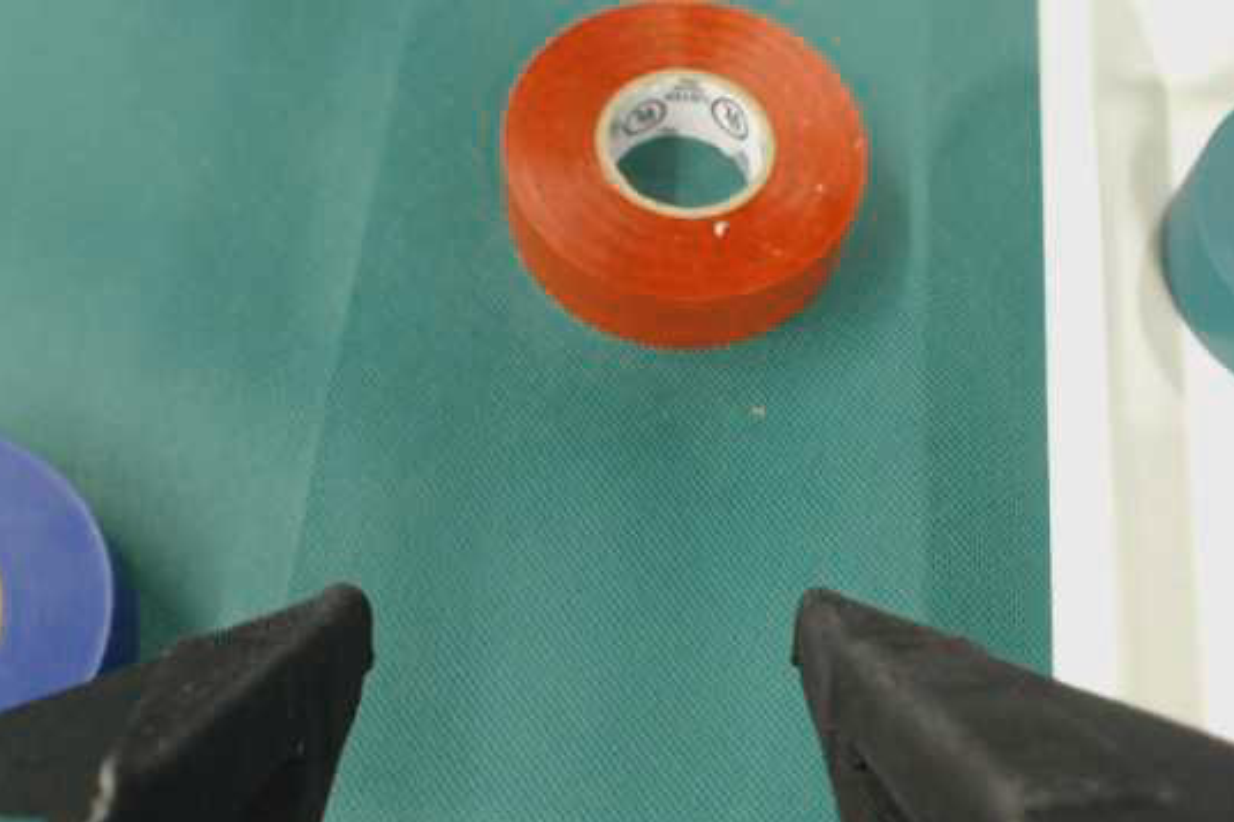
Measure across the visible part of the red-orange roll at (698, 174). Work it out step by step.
True size ≈ 7.3 cm
Opposite edges: (505, 174), (866, 174)
Size in the image = 866 - 505 = 361 px
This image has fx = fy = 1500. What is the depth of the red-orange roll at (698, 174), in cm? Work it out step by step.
Depth = focal length · true size / size in the image = 1500 · 7.3 / 361 = 30.3 cm
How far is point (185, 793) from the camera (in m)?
0.103
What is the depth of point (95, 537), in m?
0.265
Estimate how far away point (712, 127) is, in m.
0.318
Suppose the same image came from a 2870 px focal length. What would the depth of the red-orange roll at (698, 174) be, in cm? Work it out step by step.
Depth = focal length · true size / size in the image = 2870 · 7.3 / 361 = 58.0 cm
